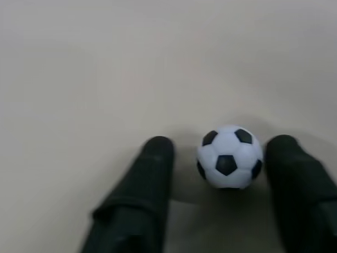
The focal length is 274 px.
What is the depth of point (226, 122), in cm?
11.5
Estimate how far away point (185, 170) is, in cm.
10.0
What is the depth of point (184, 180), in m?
0.098
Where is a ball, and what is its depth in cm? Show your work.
Pixel: (230, 158)
Edges: (198, 155), (263, 158)
Size in the image = sqrt((263 - 198)^2 + (158 - 155)^2) = 65 px
Physical size: about 2.3 cm
Distance = focal length * physical size / size in the image = 274 * 2.3 / 65 = 9.7 cm
